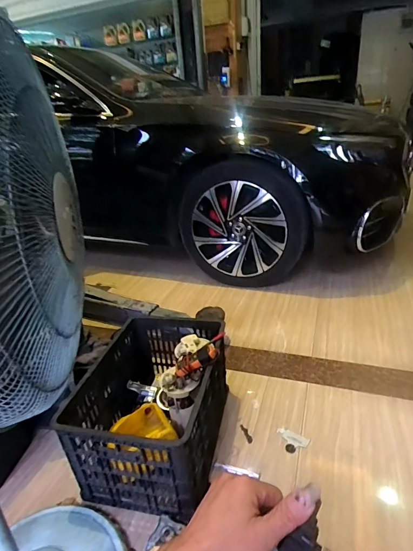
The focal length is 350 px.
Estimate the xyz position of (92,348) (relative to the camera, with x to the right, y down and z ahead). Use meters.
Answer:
(-0.407, 0.261, 1.241)

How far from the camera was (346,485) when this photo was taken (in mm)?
892

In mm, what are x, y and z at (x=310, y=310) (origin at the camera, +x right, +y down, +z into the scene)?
(495, 169, 1666)

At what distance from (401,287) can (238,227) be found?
87.2cm

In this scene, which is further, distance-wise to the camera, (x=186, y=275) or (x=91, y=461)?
(x=186, y=275)

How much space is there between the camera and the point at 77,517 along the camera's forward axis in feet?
2.752

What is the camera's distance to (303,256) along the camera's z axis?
72.56 inches

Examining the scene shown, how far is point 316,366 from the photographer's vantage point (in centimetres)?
131.9

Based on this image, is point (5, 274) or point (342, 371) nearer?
point (5, 274)

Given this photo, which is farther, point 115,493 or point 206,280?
point 206,280

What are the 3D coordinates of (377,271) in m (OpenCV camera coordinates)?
(0.906, -0.022, 1.852)

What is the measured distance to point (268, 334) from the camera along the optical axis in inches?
60.60

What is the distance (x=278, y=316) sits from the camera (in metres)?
1.647

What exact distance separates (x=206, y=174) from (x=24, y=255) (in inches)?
63.50

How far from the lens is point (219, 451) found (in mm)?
1044

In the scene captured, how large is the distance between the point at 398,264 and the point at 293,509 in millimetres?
1961

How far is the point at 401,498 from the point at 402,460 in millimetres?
116

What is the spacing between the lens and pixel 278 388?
48.58 inches

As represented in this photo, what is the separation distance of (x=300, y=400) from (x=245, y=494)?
903 millimetres

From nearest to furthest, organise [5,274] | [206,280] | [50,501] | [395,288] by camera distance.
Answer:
1. [5,274]
2. [50,501]
3. [395,288]
4. [206,280]

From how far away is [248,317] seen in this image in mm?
1663

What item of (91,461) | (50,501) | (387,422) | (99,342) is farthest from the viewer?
(99,342)

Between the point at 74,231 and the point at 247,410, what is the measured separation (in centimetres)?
92.2
